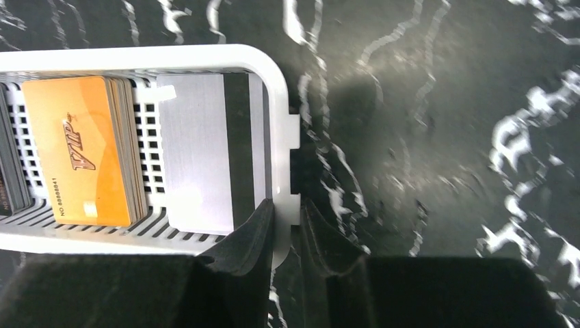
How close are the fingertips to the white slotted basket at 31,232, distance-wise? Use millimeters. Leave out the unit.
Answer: 151
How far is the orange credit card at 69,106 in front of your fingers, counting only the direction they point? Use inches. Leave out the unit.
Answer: 1.9
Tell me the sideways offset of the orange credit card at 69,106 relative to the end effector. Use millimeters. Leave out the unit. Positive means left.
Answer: 117
